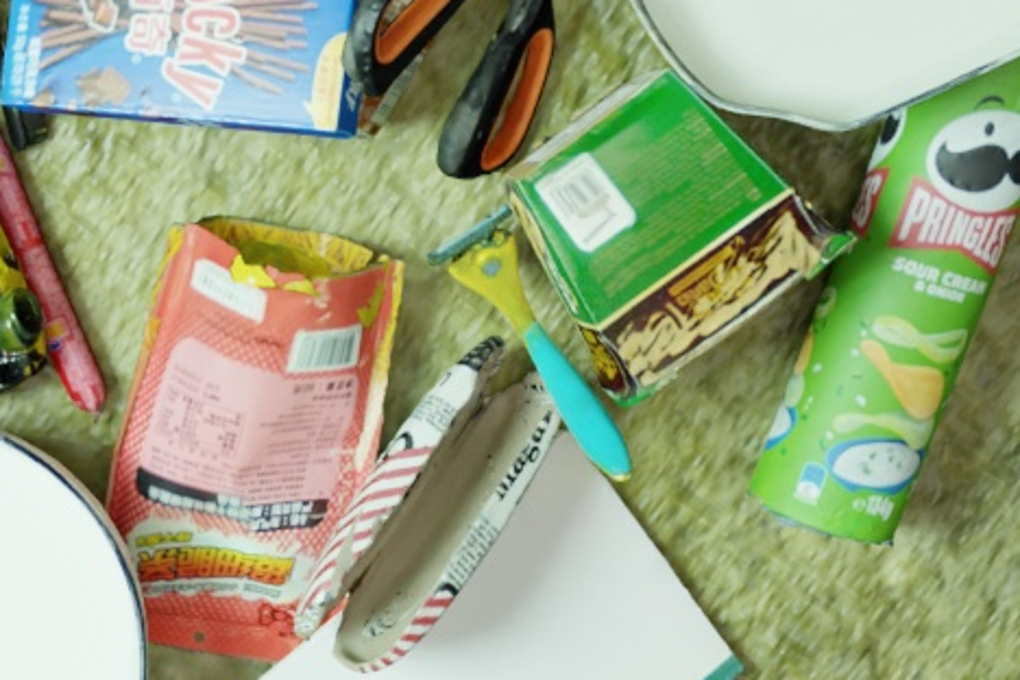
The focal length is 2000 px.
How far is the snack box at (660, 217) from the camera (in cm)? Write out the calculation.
Opposite edges: (603, 392), (831, 226)
True size across the line of sight: about 12.0 cm
Size in the image = sqrt((831 - 603)^2 + (392 - 226)^2) = 282 px
Distance = focal length * true size / size in the image = 2000 * 12.0 / 282 = 85.1 cm
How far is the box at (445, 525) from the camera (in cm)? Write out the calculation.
Opposite edges: (535, 373), (349, 670)
True size across the line of sight: about 15.6 cm
Size in the image = sqrt((535 - 349)^2 + (670 - 373)^2) = 350 px
Distance = focal length * true size / size in the image = 2000 * 15.6 / 350 = 89.1 cm
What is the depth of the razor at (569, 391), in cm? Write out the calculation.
Opposite edges: (445, 244), (630, 473)
True size across the line of sight: about 12.7 cm
Size in the image = sqrt((630 - 445)^2 + (473 - 244)^2) = 294 px
Distance = focal length * true size / size in the image = 2000 * 12.7 / 294 = 86.4 cm
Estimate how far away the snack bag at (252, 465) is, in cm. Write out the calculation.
Opposite edges: (306, 229), (204, 652)
True size across the line of sight: about 19.8 cm
Size in the image = sqrt((306 - 204)^2 + (652 - 229)^2) = 435 px
Distance = focal length * true size / size in the image = 2000 * 19.8 / 435 = 91.0 cm
